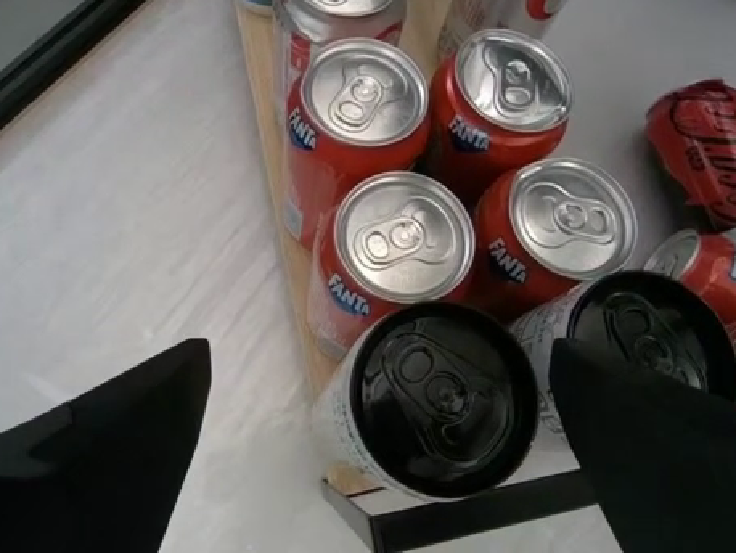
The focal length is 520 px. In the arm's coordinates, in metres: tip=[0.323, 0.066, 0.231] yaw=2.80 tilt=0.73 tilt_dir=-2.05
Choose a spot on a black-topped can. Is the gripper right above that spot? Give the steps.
Black-topped can: at (425, 413)
Going straight down, the gripper lands at: (347, 387)
Gap right in the image: about 0.022 m
Gap up in the image: about -0.007 m
Image right, in the arm's axes = (cos(yaw), sin(yaw)) = (cos(2.80), sin(2.80)) = (-0.942, 0.335)
Image up, in the arm's axes = (-sin(yaw), cos(yaw)) = (-0.335, -0.942)
Move = gap right * image right + gap up * image up = 0.022 * (-0.942, 0.335) + (-0.007) * (-0.335, -0.942) = (-0.018, 0.014) m
Target = tip + move = (0.323, 0.066) + (-0.018, 0.014) = (0.305, 0.080) m
Length of the move = sqrt((-0.018)^2 + 0.014^2) = 0.023 m
Lined up (within 0.02 m)? 0.023 >= 0.02, so no
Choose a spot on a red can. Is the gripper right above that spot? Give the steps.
Red can: at (720, 166)
Going straight down, the gripper lands at: (347, 387)
Gap right in the image: about 0.285 m
Gap up in the image: about 0.175 m
Image right, in the arm's axes = (cos(yaw), sin(yaw)) = (cos(2.80), sin(2.80)) = (-0.942, 0.335)
Image up, in the arm's axes = (-sin(yaw), cos(yaw)) = (-0.335, -0.942)
Move = gap right * image right + gap up * image up = 0.285 * (-0.942, 0.335) + 0.175 * (-0.335, -0.942) = (-0.327, -0.069) m
Target = tip + move = (0.323, 0.066) + (-0.327, -0.069) = (-0.004, -0.003) m
Length of the move = sqrt((-0.327)^2 + (-0.069)^2) = 0.334 m
Lined up (within 0.02 m)? 0.334 >= 0.02, so no
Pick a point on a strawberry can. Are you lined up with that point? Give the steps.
Strawberry can: at (392, 254)
Going straight down, the gripper lands at: (347, 387)
Gap right in the image: about 0.022 m
Gap up in the image: about 0.054 m
Image right, in the arm's axes = (cos(yaw), sin(yaw)) = (cos(2.80), sin(2.80)) = (-0.942, 0.335)
Image up, in the arm's axes = (-sin(yaw), cos(yaw)) = (-0.335, -0.942)
Move = gap right * image right + gap up * image up = 0.022 * (-0.942, 0.335) + 0.054 * (-0.335, -0.942) = (-0.039, -0.043) m
Target = tip + move = (0.323, 0.066) + (-0.039, -0.043) = (0.284, 0.023) m
Length of the move = sqrt((-0.039)^2 + (-0.043)^2) = 0.058 m
Lined up (within 0.02 m)? 0.058 >= 0.02, so no
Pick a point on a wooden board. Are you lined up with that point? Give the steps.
Wooden board: at (428, 0)
Going straight down, the gripper lands at: (347, 387)
Gap right in the image: about 0.088 m
Gap up in the image: about 0.314 m
Image right, in the arm's axes = (cos(yaw), sin(yaw)) = (cos(2.80), sin(2.80)) = (-0.942, 0.335)
Image up, in the arm's axes = (-sin(yaw), cos(yaw)) = (-0.335, -0.942)
Move = gap right * image right + gap up * image up = 0.088 * (-0.942, 0.335) + 0.314 * (-0.335, -0.942) = (-0.188, -0.266) m
Target = tip + move = (0.323, 0.066) + (-0.188, -0.266) = (0.135, -0.200) m
Length of the move = sqrt((-0.188)^2 + (-0.266)^2) = 0.326 m
Lined up (within 0.02 m)? 0.326 >= 0.02, so no
